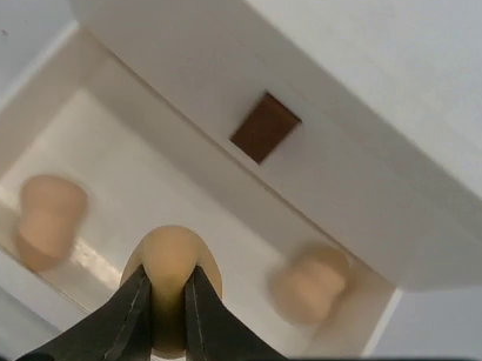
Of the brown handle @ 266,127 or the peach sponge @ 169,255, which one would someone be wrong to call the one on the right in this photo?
The peach sponge
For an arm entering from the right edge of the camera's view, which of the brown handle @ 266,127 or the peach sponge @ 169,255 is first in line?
The brown handle
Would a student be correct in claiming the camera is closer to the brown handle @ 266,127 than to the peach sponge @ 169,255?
No
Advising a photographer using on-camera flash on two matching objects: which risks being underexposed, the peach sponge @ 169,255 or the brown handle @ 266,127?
The brown handle
